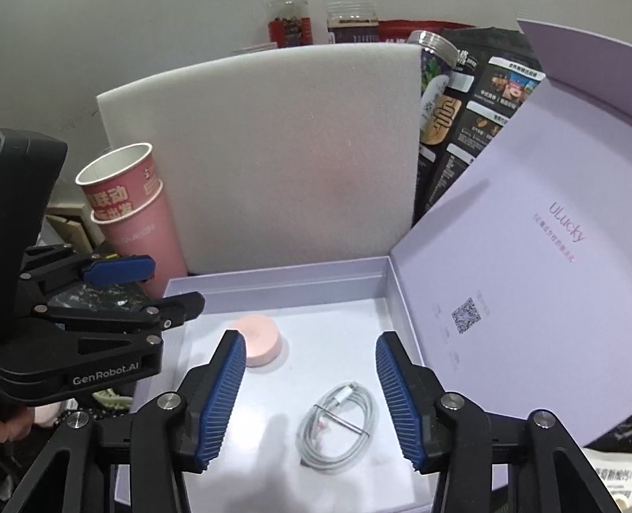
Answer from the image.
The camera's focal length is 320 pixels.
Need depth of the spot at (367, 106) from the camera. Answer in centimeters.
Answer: 21.7 cm
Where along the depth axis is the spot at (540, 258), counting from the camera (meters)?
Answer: 0.158 m
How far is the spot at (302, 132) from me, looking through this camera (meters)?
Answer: 0.242 m
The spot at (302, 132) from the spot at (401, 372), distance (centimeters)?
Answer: 20.5 cm
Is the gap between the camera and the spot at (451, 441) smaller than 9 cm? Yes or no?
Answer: yes
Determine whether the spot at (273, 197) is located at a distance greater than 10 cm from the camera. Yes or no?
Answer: yes
